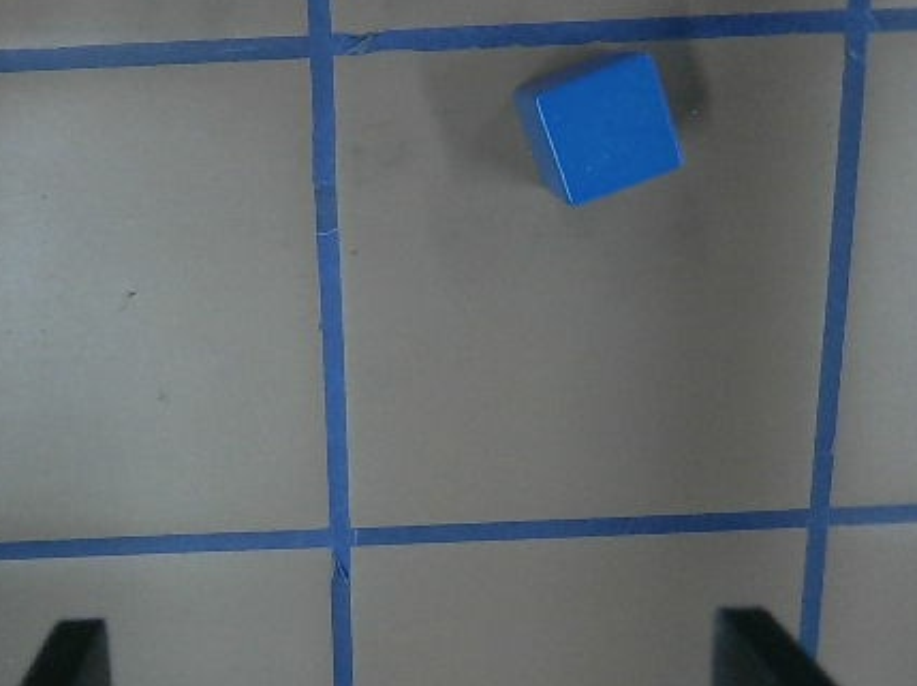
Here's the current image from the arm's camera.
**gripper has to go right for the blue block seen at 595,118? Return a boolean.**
True

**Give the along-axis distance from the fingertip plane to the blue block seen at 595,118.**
25.0 centimeters

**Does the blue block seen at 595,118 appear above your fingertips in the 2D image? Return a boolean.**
True

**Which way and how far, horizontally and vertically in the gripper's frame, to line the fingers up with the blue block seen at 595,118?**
Right 9.3 centimeters and up 9.4 centimeters

